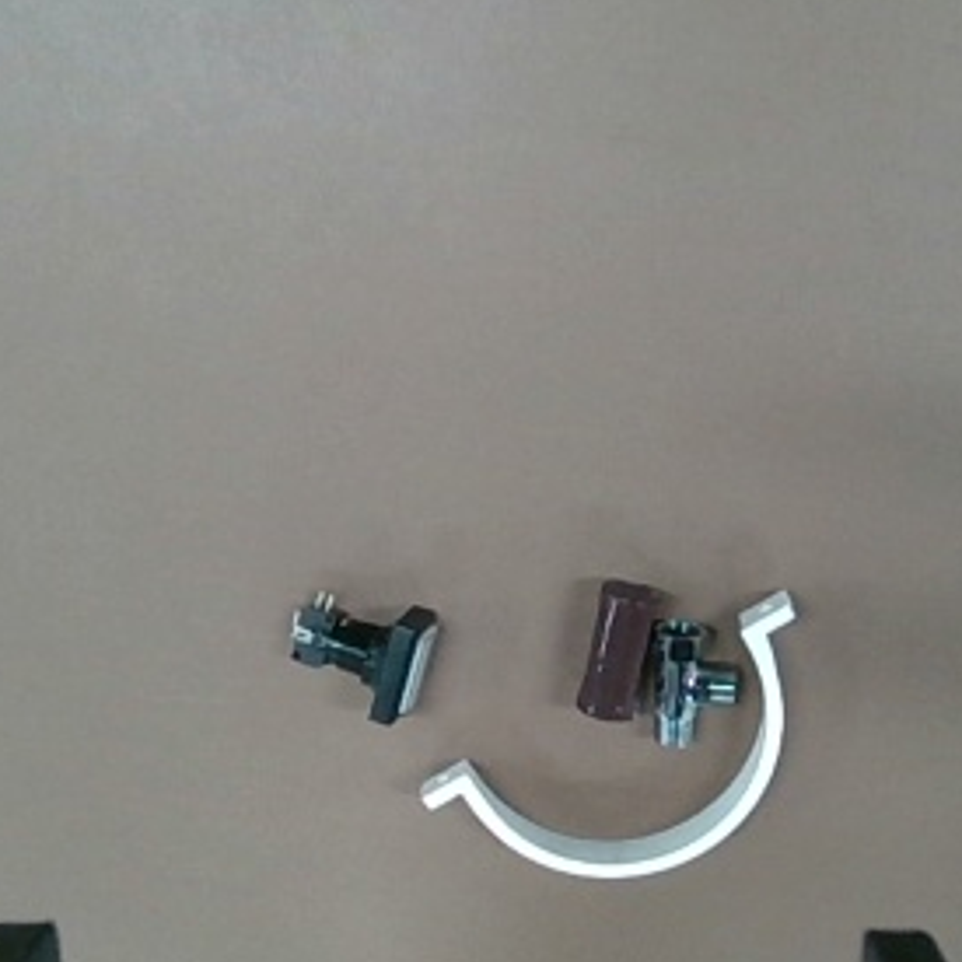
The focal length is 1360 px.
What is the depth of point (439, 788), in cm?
65.1
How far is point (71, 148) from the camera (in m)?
0.61
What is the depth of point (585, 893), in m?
0.68
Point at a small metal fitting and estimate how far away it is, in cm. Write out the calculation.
Pixel: (383, 655)
Opposite edges: (292, 648), (423, 668)
Apparent size = sqrt((423 - 292)**2 + (668 - 648)**2) = 133 px
True size ~ 6.5 cm
Depth = focal length * true size / apparent size = 1360 * 6.5 / 133 = 66.5 cm
